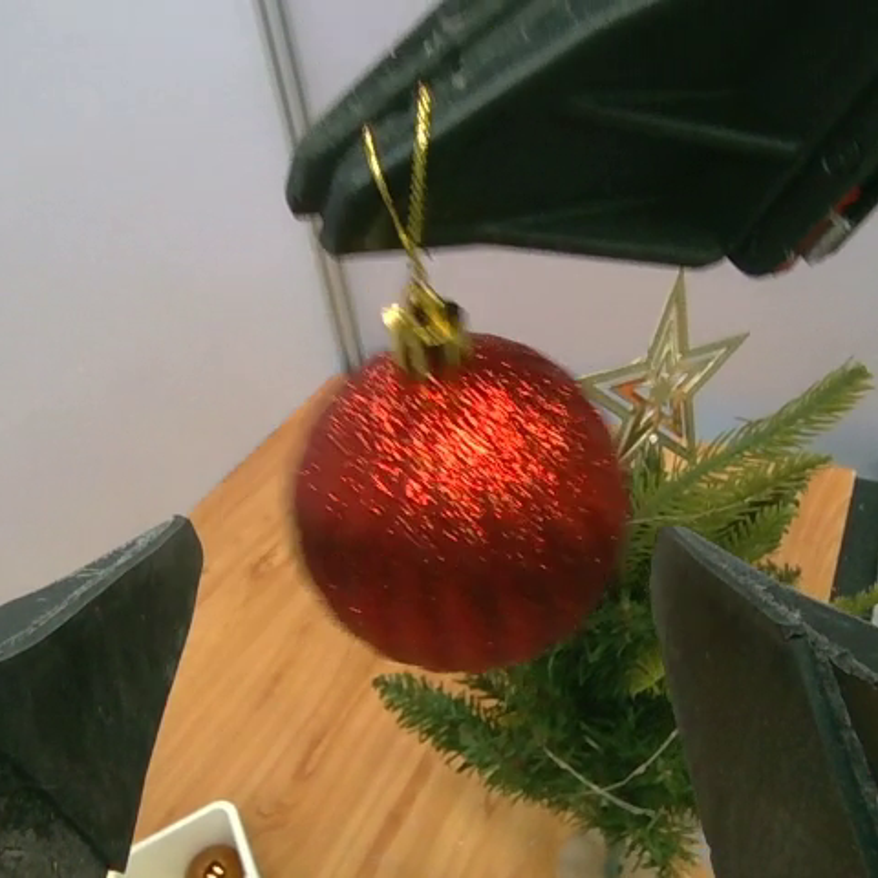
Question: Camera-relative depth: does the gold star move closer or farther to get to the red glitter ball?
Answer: Closer.

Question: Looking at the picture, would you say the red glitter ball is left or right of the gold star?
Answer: Left.

